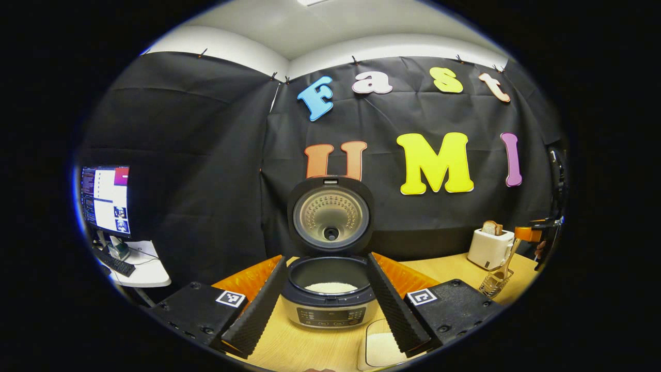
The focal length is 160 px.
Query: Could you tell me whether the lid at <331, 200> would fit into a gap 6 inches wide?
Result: No
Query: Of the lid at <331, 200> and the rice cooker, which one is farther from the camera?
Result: the lid
